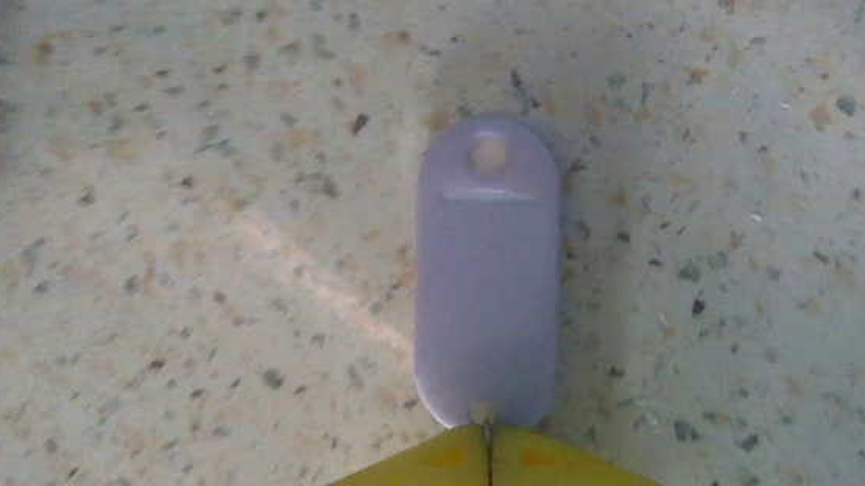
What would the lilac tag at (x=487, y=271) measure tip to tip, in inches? The longest visible dimension of the lilac tag at (x=487, y=271) is 1.8in.
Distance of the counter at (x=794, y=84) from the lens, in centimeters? The z-distance from the camera to the counter at (x=794, y=84) is 8.5cm.
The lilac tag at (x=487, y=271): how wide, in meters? The lilac tag at (x=487, y=271) is approximately 0.022m in width.
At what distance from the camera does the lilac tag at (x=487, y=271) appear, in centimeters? The z-distance from the camera to the lilac tag at (x=487, y=271) is 9.4cm.
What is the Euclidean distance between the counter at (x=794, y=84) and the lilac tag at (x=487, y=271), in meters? Between the counter at (x=794, y=84) and the lilac tag at (x=487, y=271), the distance is 0.051m.
